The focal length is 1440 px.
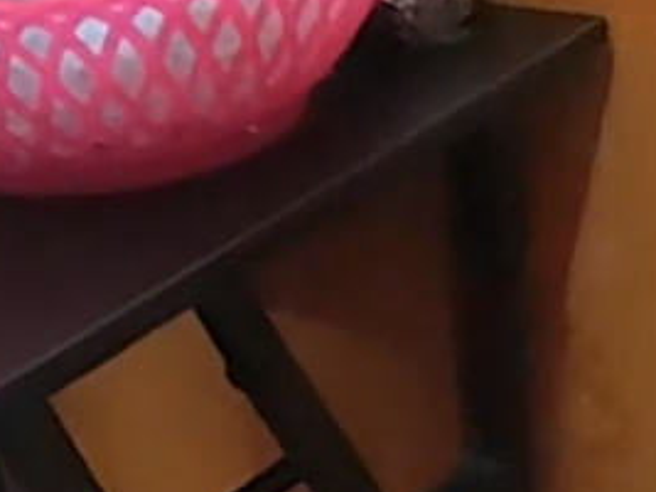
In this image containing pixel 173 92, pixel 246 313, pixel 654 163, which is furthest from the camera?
pixel 654 163

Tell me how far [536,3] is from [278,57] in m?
0.256

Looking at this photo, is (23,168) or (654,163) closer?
(23,168)

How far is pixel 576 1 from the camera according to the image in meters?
0.781

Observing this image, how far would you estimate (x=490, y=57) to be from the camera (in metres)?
0.828

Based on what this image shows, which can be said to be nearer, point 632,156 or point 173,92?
point 173,92

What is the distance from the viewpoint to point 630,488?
90.9 centimetres

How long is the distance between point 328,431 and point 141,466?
56.0 cm

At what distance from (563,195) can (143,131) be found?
11.61 inches

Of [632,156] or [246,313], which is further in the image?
[632,156]

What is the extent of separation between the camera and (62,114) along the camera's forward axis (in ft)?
1.910

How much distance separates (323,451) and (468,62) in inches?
10.18

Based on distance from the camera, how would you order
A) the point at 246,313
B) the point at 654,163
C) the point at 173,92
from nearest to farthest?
the point at 173,92 → the point at 246,313 → the point at 654,163

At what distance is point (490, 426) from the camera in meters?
0.828

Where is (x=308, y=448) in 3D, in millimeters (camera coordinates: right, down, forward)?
(-10, 105, 747)

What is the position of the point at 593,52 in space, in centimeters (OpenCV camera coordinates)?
(14.2, -10.3, 77.4)

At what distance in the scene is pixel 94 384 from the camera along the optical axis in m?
1.207

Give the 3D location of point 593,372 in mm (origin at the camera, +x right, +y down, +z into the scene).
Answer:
(165, 78, 886)

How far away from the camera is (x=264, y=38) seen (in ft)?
1.920

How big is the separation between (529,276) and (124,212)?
22.5 cm

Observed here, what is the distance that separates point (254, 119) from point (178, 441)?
2.294 ft

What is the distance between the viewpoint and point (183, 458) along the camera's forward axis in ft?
4.285

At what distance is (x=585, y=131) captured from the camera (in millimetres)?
800
